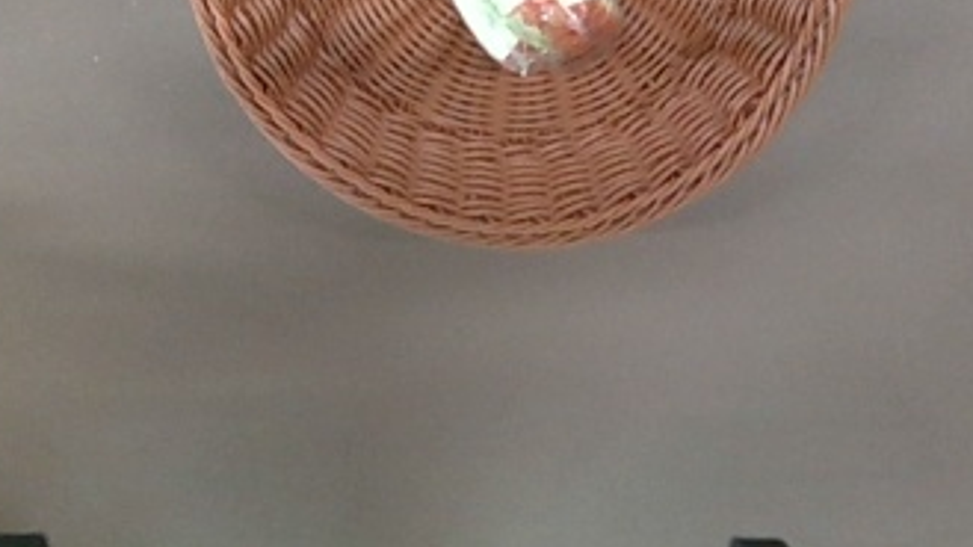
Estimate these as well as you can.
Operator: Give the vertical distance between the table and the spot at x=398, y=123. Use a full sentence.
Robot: Relative to the table, the height of the spot at x=398, y=123 is 1.6 cm.
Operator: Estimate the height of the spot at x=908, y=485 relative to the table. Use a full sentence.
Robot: Measured up from the table, the spot at x=908, y=485 is at 0.0 cm.
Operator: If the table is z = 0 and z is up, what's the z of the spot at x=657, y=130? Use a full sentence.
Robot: Relative to the table, the height of the spot at x=657, y=130 is 2.6 cm.
